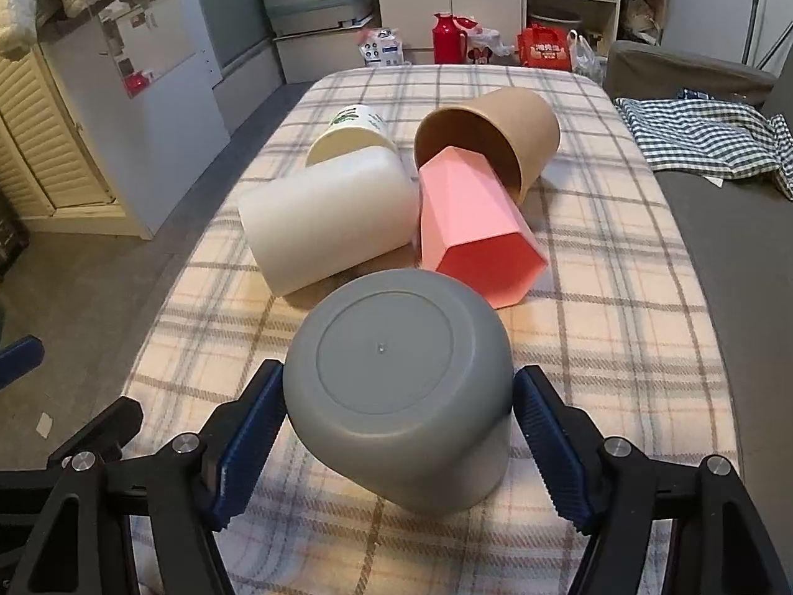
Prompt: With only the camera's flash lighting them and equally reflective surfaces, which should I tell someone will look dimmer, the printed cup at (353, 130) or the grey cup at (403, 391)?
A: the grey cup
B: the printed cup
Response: B

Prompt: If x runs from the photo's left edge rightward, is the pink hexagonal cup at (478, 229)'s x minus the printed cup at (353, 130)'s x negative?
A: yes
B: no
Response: B

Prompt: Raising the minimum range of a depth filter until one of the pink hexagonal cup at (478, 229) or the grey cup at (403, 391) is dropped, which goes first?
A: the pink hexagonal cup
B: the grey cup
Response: B

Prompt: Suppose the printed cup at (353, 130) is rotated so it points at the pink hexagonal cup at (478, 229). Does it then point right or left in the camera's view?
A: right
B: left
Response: A

